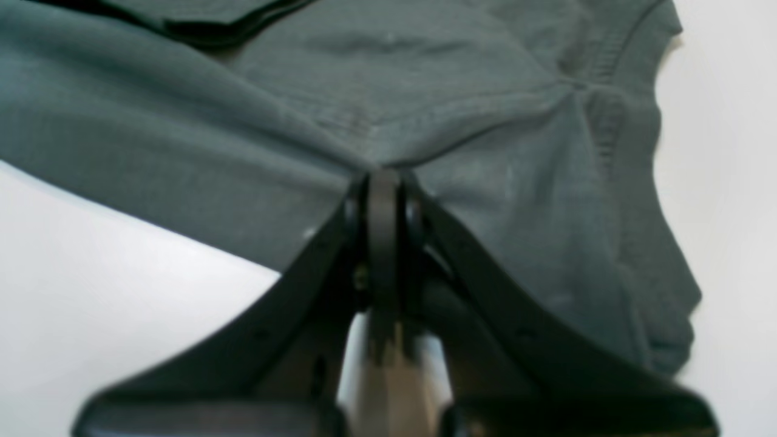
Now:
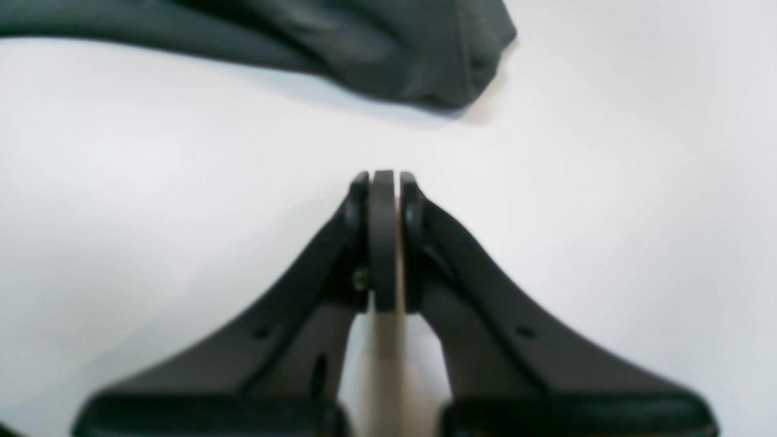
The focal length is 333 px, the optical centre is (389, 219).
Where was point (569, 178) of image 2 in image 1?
out of view
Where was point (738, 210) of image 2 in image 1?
out of view
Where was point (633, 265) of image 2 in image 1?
out of view
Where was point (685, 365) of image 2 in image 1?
out of view
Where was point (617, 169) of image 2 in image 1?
out of view
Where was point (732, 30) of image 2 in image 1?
out of view
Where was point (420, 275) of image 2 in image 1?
on the gripper
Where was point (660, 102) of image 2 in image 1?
out of view
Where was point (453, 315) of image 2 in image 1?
on the gripper
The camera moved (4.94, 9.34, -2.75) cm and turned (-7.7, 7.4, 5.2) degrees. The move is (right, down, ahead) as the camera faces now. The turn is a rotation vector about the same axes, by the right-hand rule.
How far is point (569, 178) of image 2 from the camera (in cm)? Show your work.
In image 1: out of view, so can't triangulate
Depth by eye: about 14.9 cm
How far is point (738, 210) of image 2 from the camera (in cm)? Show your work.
In image 1: out of view, so can't triangulate
Depth by eye: about 16.3 cm
